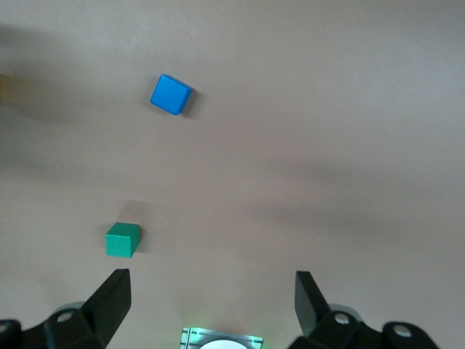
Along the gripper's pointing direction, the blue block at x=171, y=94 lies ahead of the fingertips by 312mm.
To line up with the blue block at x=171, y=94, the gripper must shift left.
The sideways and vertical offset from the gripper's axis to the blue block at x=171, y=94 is 88mm left and 157mm up.
